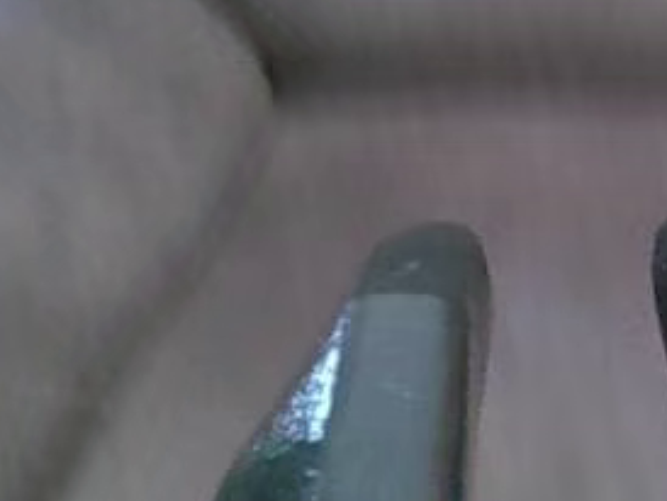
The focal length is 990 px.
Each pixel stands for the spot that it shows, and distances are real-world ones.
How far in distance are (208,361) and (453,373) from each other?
403 millimetres

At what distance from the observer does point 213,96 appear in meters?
0.601

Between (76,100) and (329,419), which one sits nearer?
(329,419)

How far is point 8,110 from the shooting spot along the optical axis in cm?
48.4

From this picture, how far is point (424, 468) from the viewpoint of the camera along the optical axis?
0.060 meters

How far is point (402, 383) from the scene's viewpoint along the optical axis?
66 millimetres

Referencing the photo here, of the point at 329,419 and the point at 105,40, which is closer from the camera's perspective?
the point at 329,419

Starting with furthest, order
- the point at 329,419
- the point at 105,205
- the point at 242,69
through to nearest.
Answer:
the point at 242,69 → the point at 105,205 → the point at 329,419

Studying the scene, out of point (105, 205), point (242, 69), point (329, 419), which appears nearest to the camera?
point (329, 419)

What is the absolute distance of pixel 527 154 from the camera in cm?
56.3

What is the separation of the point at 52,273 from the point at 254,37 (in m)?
0.259

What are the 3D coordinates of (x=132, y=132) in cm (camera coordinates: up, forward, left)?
(6.3, 53.1, 10.2)

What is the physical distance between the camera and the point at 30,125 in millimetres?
487

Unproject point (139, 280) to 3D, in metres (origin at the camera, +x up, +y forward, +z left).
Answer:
(-0.013, 0.498, 0.091)

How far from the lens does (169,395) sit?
0.453 m

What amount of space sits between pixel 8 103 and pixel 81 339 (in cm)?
12.1

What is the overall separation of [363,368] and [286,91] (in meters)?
0.616

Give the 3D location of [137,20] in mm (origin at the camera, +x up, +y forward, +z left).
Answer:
(135, 585, 112)

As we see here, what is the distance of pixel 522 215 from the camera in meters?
0.511

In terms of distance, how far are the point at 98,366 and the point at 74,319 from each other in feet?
0.078

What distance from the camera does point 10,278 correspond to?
17.20 inches

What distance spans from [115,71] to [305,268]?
0.502 feet
